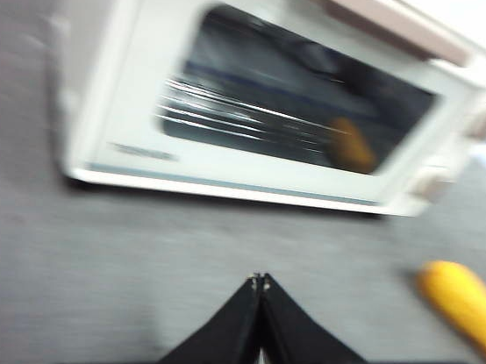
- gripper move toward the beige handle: right by 61 millimetres, up by 91 millimetres, forward by 125 millimetres
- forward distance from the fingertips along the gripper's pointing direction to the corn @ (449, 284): 222 millimetres
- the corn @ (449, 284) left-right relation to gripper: right
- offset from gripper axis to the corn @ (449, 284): right by 177 millimetres, down by 129 millimetres
